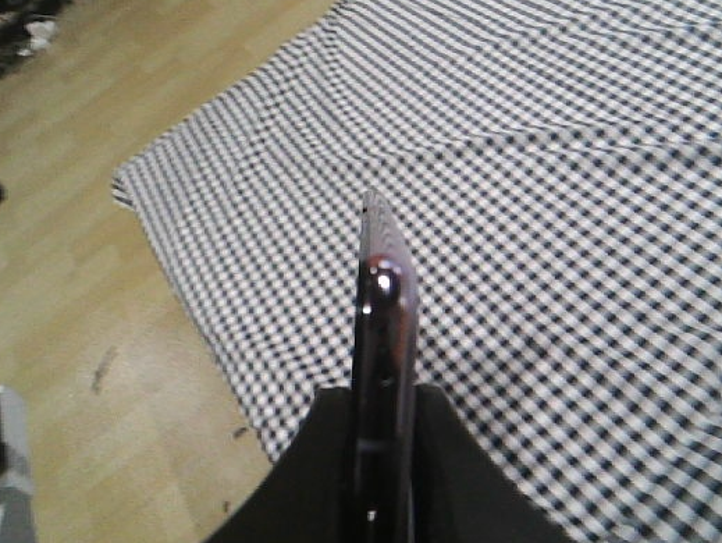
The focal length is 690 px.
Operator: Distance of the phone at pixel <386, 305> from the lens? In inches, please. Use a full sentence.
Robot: Looking through the camera, the phone at pixel <386, 305> is about 4.3 in away.
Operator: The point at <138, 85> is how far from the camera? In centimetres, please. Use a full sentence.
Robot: The point at <138, 85> has a depth from the camera of 262.8 cm.
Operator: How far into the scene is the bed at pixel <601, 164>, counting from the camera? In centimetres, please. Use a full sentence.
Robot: From the lens, the bed at pixel <601, 164> is about 84.3 cm away.
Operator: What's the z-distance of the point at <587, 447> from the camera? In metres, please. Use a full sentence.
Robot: The camera is separated from the point at <587, 447> by 0.644 m.
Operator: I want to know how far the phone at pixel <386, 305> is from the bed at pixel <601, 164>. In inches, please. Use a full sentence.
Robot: Measured point to point, the phone at pixel <386, 305> and the bed at pixel <601, 164> are 31.6 in apart.
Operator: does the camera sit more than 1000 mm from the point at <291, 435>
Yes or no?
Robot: no
